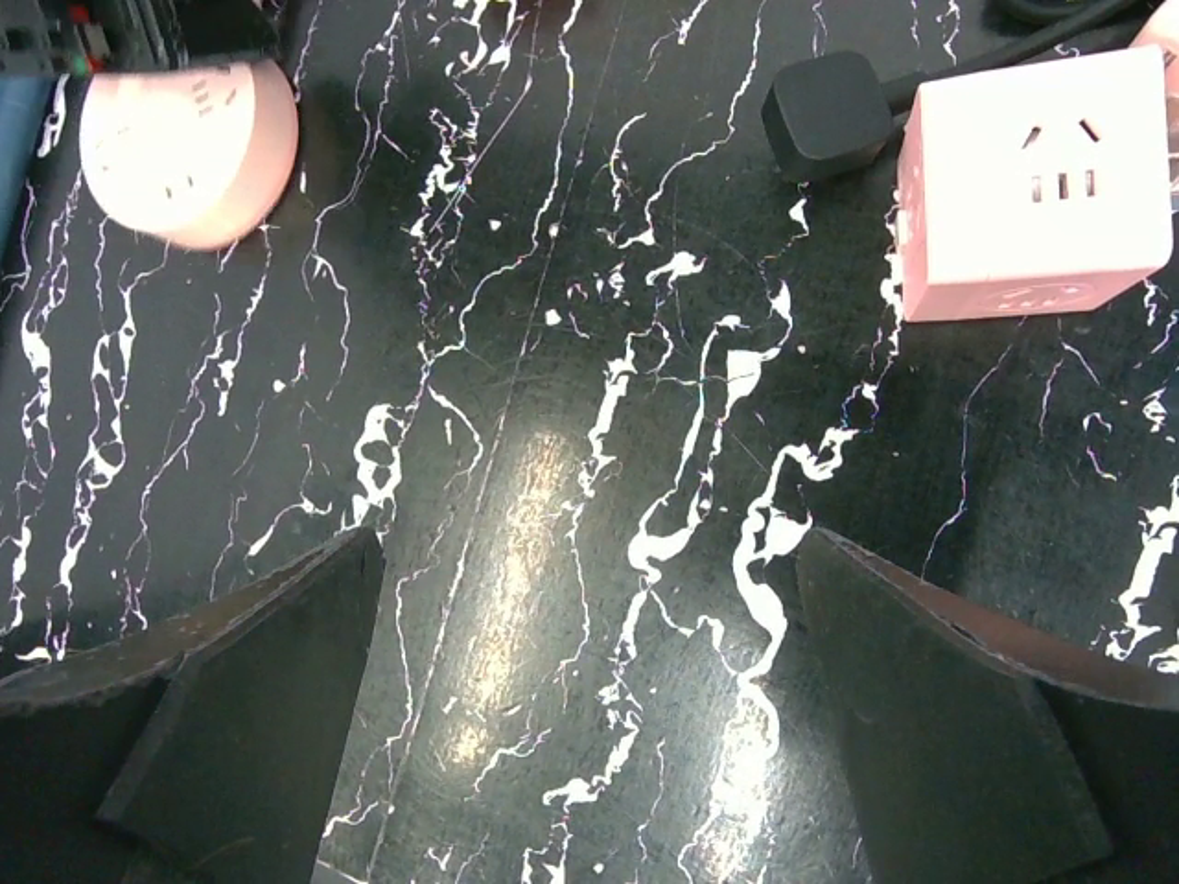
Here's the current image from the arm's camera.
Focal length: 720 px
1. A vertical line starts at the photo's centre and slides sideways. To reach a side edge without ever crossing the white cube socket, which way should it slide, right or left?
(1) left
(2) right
(1) left
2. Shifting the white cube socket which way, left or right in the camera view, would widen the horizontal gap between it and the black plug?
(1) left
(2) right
(2) right
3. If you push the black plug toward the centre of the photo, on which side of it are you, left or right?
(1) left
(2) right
(2) right
